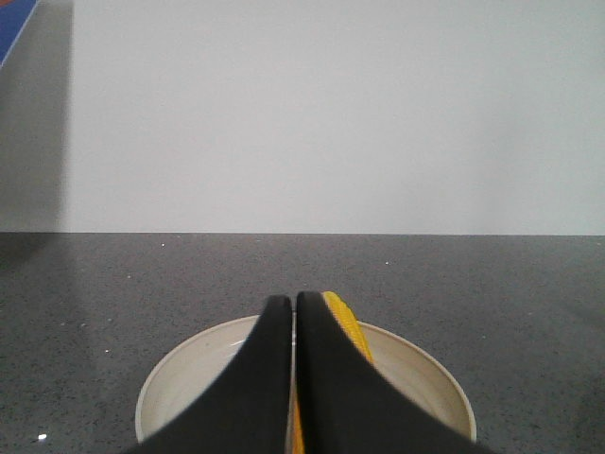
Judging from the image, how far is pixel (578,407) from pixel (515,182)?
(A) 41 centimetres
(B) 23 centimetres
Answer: A
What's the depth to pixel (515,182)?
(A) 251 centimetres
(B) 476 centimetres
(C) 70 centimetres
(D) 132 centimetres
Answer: C
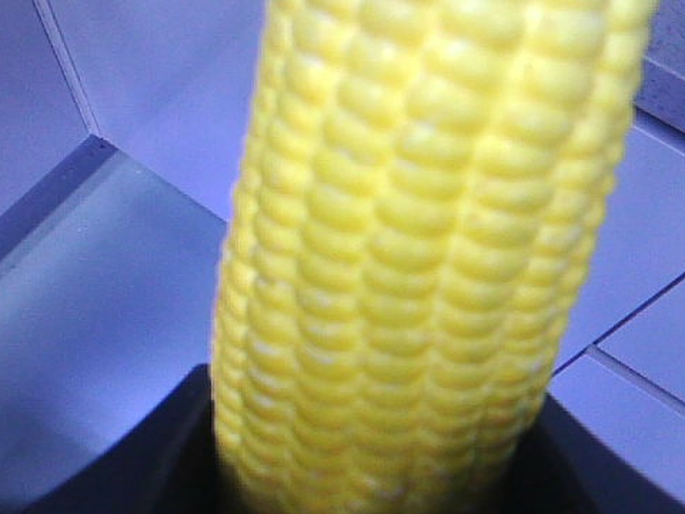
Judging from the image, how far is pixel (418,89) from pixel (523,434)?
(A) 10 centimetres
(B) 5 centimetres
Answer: B
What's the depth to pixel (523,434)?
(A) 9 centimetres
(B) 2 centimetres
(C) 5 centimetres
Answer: A
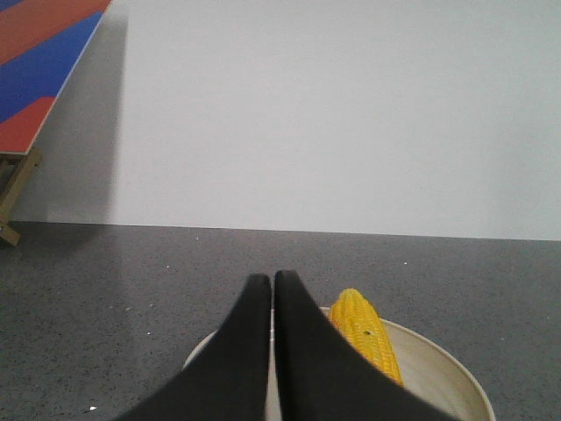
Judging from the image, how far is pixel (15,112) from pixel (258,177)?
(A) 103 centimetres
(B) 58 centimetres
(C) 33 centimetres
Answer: C
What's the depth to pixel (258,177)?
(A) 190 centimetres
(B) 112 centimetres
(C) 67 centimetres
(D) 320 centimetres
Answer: C
